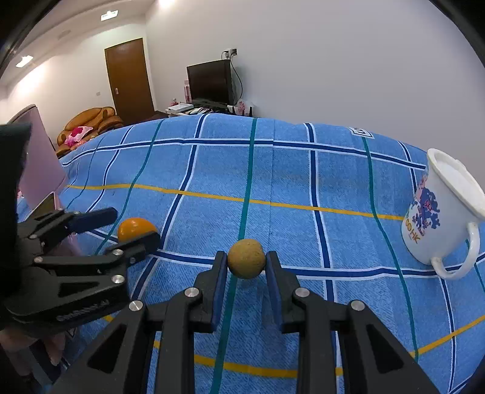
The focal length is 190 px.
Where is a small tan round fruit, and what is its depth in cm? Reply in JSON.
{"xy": [245, 257], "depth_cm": 11.1}
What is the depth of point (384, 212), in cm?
18.0
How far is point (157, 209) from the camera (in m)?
0.20
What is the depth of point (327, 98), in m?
0.94
